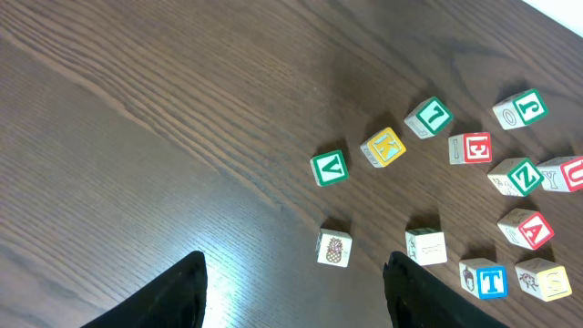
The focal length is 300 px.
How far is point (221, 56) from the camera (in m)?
0.33
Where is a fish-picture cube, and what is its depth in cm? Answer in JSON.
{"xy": [430, 117], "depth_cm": 30.0}
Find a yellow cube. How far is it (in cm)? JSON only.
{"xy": [383, 148], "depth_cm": 29.7}
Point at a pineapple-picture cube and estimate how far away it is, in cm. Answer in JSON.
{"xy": [334, 240], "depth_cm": 29.2}
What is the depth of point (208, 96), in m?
0.33
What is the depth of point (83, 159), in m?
0.32
